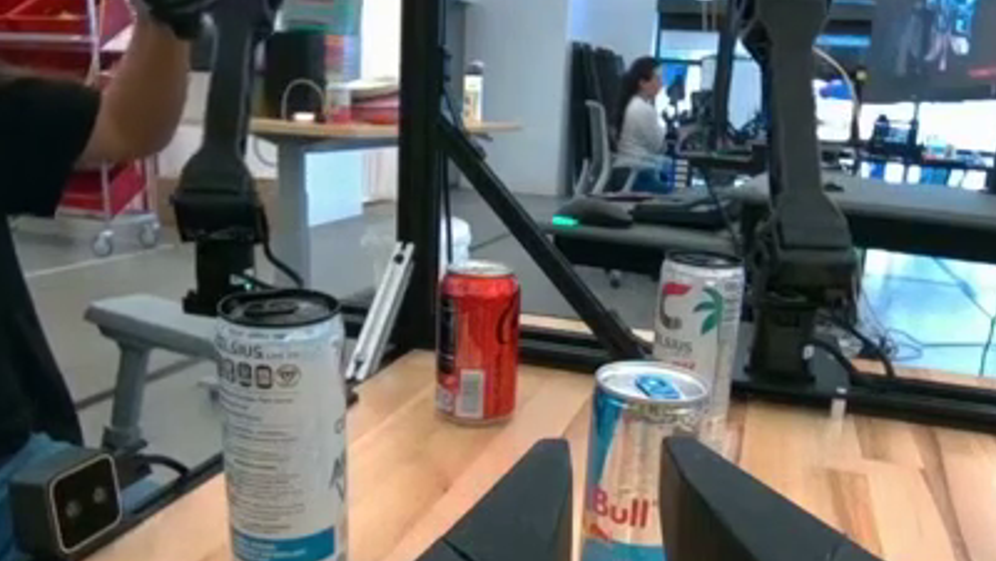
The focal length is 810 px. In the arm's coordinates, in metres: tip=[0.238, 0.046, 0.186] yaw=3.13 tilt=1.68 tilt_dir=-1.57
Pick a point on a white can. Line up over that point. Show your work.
White can: at (693, 325)
Spot straight below the gripper: below the image
Gap right in the image ≈ 0.092 m
Gap up in the image ≈ 0.421 m
Image right, in the arm's axes = (cos(yaw), sin(yaw)) = (cos(3.13), sin(3.13)) = (-1.000, 0.012)
Image up, in the arm's axes = (-sin(yaw), cos(yaw)) = (-0.012, -1.000)
Move = gap right × image right + gap up × image up = 0.092 × (-1.000, 0.012) + 0.421 × (-0.012, -1.000) = (-0.097, -0.420) m
New position = tip + move = (0.238, 0.046) + (-0.097, -0.420) = (0.141, -0.374) m
Length of the move = √((-0.097)² + (-0.420)²) = 0.431 m
Lined up before moving (within 0.02 m)? 0.431 ≥ 0.02, so no
